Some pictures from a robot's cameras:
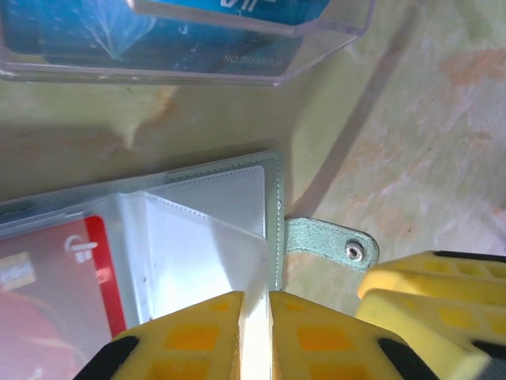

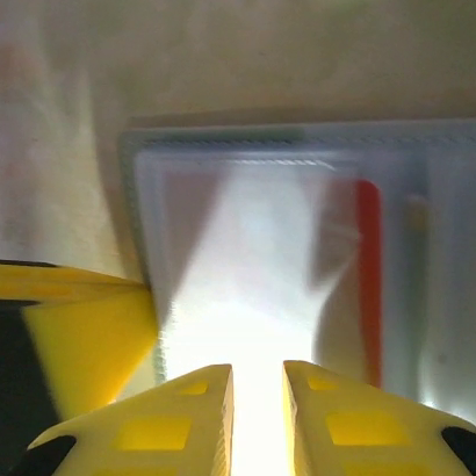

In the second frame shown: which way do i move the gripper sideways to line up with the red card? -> right
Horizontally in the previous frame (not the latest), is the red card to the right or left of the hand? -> left
